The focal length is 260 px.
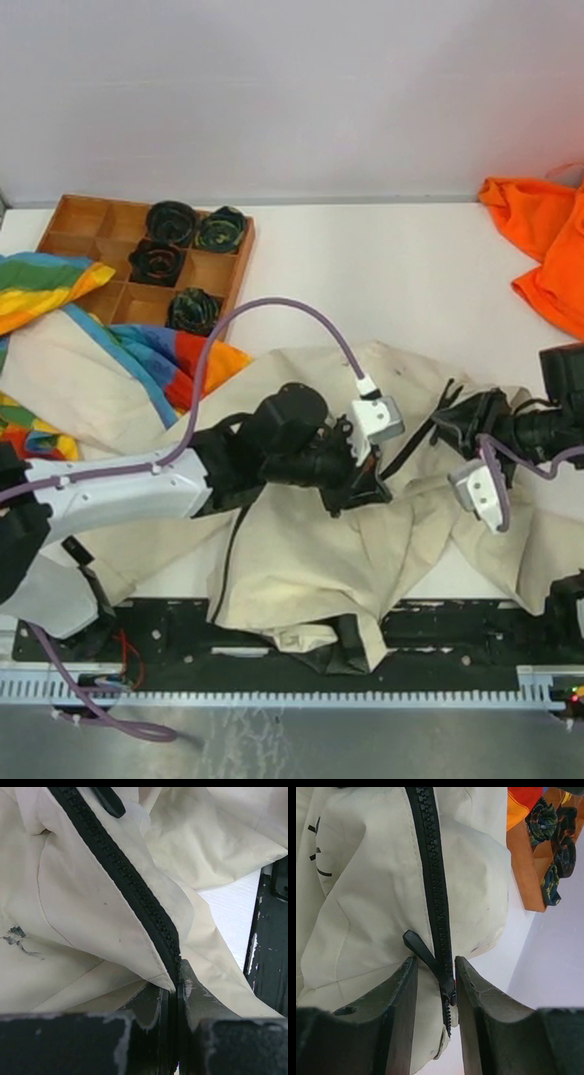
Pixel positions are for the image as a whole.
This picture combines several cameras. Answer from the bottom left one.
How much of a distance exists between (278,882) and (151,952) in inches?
9.73

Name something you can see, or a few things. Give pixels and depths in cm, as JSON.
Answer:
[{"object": "dark zipper", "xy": [118, 877], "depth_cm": 10.5}]

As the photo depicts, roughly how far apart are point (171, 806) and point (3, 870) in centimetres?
17.0

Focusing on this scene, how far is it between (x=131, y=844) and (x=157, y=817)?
16.8cm

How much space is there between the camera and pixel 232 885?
0.928 feet

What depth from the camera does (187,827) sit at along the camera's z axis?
25.7 cm

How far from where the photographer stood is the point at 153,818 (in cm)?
26.1

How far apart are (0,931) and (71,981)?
0.169 feet

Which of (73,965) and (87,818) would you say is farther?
(73,965)

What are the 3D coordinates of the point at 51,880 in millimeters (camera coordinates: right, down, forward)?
(-50, -28, 151)

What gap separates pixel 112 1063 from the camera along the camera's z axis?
0.100 ft

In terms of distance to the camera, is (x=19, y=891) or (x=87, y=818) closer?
(x=87, y=818)

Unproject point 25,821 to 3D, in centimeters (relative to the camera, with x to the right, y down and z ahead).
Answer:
(-7.0, -6.5, 16.4)

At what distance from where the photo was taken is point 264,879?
291 millimetres

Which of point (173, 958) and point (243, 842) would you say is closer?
point (173, 958)

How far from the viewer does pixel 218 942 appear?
9.74 inches

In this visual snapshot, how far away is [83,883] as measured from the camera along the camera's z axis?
127 millimetres

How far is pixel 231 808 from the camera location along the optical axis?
0.276 meters
